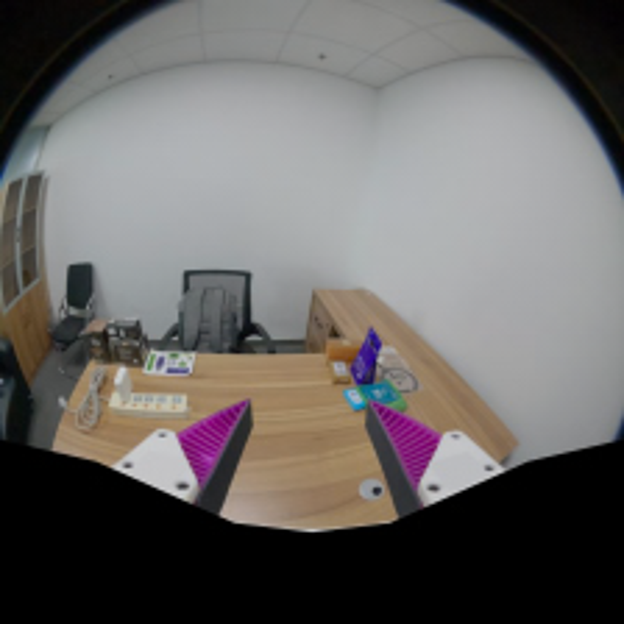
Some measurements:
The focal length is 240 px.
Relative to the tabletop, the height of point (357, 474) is 0.0 cm.
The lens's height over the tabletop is 56.4 cm.
